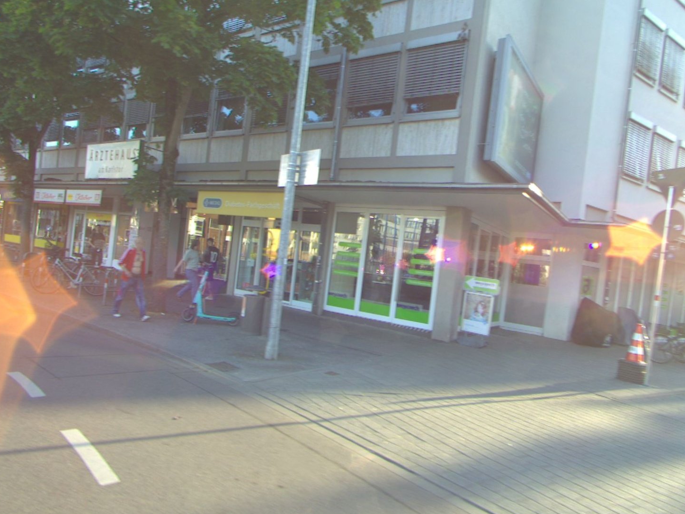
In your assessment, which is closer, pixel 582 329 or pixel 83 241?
pixel 582 329

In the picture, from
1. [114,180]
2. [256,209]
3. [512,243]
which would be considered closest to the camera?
[256,209]

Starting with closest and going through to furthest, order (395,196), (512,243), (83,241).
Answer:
(395,196) < (512,243) < (83,241)

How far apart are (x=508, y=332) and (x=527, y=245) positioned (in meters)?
4.07

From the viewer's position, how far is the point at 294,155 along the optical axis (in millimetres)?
7179

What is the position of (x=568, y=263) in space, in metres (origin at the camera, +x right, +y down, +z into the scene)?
(6.51, 0.17, 13.57)

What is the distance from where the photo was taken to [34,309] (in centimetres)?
943

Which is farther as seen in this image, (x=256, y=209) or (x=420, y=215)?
(x=256, y=209)

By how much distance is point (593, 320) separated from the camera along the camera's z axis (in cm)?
1303

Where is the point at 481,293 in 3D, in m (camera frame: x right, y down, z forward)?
(3.18, 0.80, 10.73)

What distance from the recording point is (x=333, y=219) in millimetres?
12883

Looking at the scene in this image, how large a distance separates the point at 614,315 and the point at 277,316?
34.2 ft

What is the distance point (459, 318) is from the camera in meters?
11.1

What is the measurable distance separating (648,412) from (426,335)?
4.97 meters

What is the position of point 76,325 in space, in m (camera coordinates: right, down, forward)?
(-4.82, 1.20, 8.37)

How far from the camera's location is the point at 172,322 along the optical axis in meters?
9.38

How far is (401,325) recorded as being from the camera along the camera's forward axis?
11.5 m

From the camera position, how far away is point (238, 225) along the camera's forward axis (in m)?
15.0

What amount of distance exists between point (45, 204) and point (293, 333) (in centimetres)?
1503

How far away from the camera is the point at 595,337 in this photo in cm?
1305

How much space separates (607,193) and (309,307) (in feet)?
31.5

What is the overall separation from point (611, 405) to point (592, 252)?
8.95 metres
